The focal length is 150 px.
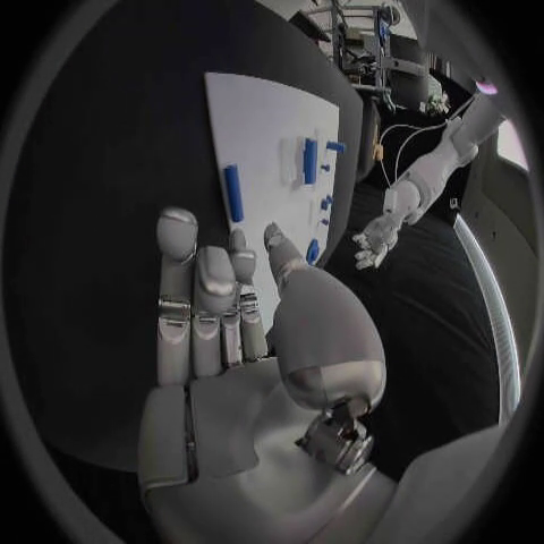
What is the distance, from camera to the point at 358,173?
122.2cm

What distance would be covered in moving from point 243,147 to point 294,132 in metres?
0.113

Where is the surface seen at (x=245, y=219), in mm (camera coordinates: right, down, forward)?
(-32, -58, 203)

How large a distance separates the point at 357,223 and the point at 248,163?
1803 millimetres

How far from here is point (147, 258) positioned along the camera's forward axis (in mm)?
124

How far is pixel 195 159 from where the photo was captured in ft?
0.417

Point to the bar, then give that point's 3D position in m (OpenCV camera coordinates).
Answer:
(232, 193), at (-0.039, -0.067, 0.152)

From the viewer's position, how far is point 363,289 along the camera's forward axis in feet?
3.259

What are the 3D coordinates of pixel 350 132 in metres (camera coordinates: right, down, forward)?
(0.312, -0.426, 0.437)

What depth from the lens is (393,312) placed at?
834 mm

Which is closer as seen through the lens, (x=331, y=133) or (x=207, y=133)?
(x=207, y=133)

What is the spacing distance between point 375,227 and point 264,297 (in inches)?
13.94

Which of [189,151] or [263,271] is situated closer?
[189,151]

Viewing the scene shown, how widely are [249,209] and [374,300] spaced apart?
1.081 m

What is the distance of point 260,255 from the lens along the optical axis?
9.89 inches

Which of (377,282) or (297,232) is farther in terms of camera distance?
(377,282)

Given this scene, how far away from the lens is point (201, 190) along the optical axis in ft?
0.478

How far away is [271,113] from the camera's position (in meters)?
0.166
